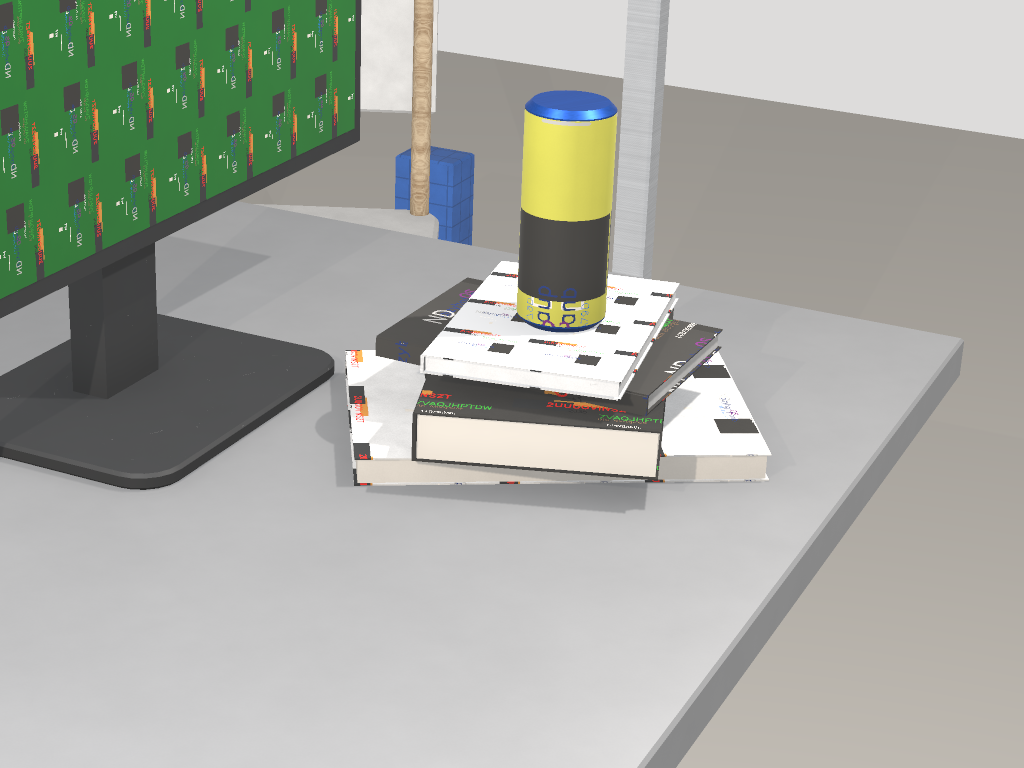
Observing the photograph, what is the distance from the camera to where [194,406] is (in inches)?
49.79

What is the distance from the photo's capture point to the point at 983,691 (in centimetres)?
279.1

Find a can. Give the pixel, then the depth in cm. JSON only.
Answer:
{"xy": [566, 210], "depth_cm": 119.8}

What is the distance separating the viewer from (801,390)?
1349mm

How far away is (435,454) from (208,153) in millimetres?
260

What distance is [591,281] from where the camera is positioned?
1.22 m

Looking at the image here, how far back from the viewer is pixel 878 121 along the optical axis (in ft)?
17.70

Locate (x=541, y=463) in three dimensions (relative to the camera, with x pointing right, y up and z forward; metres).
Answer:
(0.017, -0.045, 1.182)

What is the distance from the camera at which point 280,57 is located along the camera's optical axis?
135.7 centimetres

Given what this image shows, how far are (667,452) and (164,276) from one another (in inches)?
18.09

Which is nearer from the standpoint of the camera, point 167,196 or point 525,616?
point 525,616

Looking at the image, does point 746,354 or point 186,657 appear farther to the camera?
point 746,354

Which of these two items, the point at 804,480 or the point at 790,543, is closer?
the point at 790,543

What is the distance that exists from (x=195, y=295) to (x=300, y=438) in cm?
25.3

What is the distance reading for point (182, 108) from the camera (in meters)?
1.26

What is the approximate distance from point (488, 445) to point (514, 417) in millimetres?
22

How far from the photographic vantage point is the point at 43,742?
3.083ft

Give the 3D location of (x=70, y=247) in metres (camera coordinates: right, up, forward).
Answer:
(-0.250, 0.077, 1.187)
